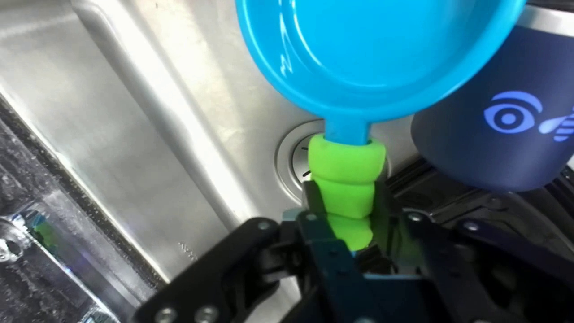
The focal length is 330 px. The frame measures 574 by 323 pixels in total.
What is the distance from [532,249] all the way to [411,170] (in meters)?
0.187

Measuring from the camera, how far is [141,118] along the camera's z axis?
0.318 meters

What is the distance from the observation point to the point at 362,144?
0.154 m

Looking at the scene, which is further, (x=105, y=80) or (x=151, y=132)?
(x=151, y=132)

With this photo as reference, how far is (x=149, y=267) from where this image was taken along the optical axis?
311 mm

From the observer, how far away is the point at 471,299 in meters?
0.076

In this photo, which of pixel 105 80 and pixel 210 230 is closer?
pixel 105 80

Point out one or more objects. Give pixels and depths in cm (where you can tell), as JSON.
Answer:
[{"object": "blue pan", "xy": [372, 45], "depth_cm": 17.3}, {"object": "steel sink", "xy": [134, 111], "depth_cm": 31.3}, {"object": "dark blue cup", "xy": [502, 130]}]

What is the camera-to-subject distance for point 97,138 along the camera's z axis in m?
0.278

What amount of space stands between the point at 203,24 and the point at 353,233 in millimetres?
233

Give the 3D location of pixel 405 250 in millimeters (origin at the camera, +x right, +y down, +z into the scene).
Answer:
(44, 33, 123)

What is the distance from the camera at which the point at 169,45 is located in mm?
314

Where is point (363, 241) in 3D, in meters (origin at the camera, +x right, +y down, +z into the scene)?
(0.037, 0.037, 0.157)

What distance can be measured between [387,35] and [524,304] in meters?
0.130

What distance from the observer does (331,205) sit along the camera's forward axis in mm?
157

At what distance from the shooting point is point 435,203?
26.2 centimetres
